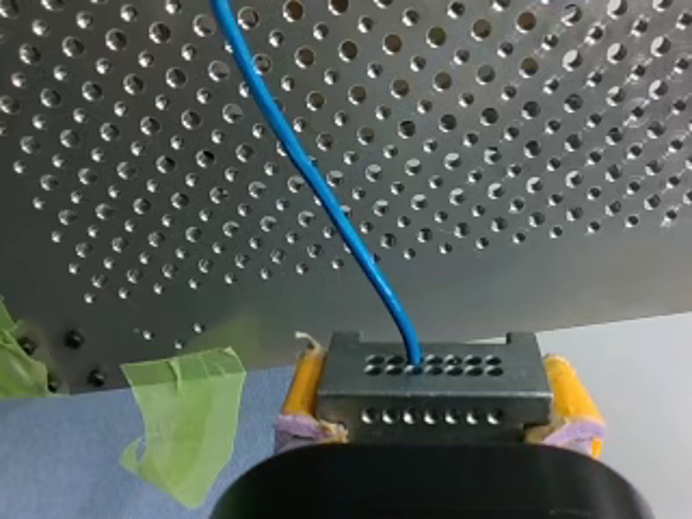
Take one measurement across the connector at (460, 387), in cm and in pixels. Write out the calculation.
Physical span ≈ 4.0 cm
Opposite edges: (319, 386), (552, 389)
Span in pixels = sqrt((552 - 319)^2 + (389 - 386)^2) = 233 px
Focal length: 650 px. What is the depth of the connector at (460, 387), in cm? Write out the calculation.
Depth = focal length * physical span / span in pixels = 650 * 4.0 / 233 = 11.2 cm
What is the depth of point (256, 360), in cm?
39.3
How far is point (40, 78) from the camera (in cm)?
29.7
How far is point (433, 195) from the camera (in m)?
0.334
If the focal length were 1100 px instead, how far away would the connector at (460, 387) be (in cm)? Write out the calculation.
Depth = focal length * physical span / span in pixels = 1100 * 4.0 / 233 = 18.9 cm
